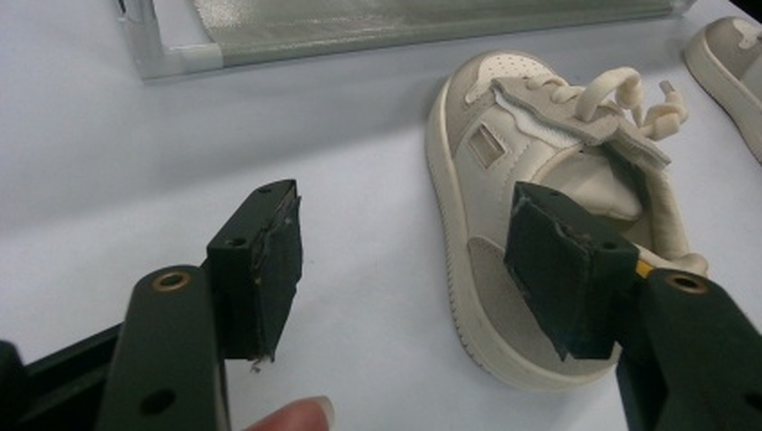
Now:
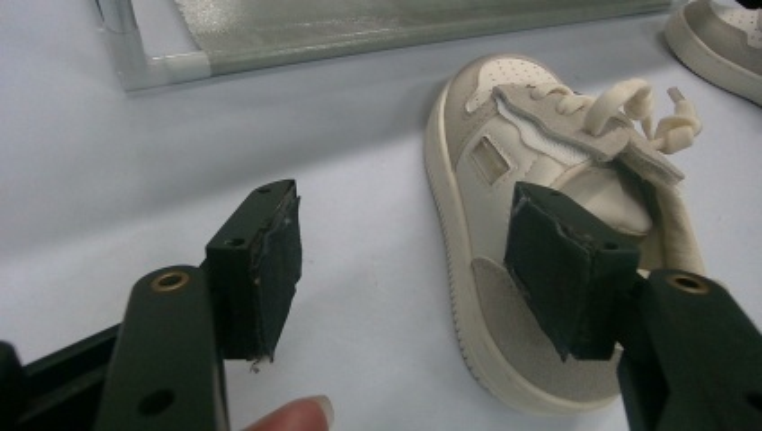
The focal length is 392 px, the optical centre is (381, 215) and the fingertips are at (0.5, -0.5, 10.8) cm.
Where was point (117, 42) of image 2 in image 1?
[137, 31]
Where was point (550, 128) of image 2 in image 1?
[544, 115]
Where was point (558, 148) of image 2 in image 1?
[550, 132]
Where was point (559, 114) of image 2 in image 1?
[553, 102]
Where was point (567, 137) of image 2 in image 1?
[559, 123]
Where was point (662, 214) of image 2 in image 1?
[651, 199]
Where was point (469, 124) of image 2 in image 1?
[468, 114]
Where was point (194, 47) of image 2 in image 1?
[208, 39]
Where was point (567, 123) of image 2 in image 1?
[559, 110]
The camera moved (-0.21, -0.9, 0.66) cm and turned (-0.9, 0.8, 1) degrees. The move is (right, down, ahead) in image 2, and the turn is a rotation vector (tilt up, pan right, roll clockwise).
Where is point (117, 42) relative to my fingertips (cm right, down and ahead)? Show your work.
In image 1: (137, 31)
Lens distortion: small
Corrected for the turn = (137, 31) rotated by (0.9, -0.8, -1) degrees = (124, 26)
Disparity in y = 26 − 42 = -16 px
Pixels from centre = 26 − 215 = -189 px
Depth = (focal length × move down − pixels from centre × move ahead) / disparity = (392 × (-0.9) − (-189) × 0.66) / (-16) = (-352.8 − (-124.74)) / (-16) = -228.06 / (-16) = 14.3 cm
Right of the camera ≈ -9.8 cm
Down from the camera ≈ -6.4 cm
From the fingertips = (right, down, depth) − fingertips = (-9.8, -6.4, 14.3) − (0.5, -0.5, 10.8) = (-10.3, -5.9, 3.5) cm
Between the fingers? no
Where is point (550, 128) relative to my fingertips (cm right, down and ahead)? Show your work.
In image 1: (544, 115)
Lens distortion: small
Corrected for the turn = (544, 115) rotated by (0.9, -0.8, -1) degrees = (536, 106)
Disparity in y = 106 − 128 = -22 px
Pixels from centre = 106 − 215 = -109 px
Depth = (focal length × move down − pixels from centre × move ahead) / disparity = (392 × (-0.9) − (-109) × 0.66) / (-22) = (-352.8 − (-71.94)) / (-22) = -280.86 / (-22) = 12.8 cm
Right of the camera = (x − centre x) × depth / focal length = (550 − 381) × 12.8 / 392 = 5.5 cm
Down from the camera = (y − centre y) × depth / focal length = (128 − 215) × 12.8 / 392 = -2.8 cm
From the fingertips = (right, down, depth) − fingertips = (5.5, -2.8, 12.8) − (0.5, -0.5, 10.8) = (5.0, -2.3, 2.0) cm
Between the fingers? no
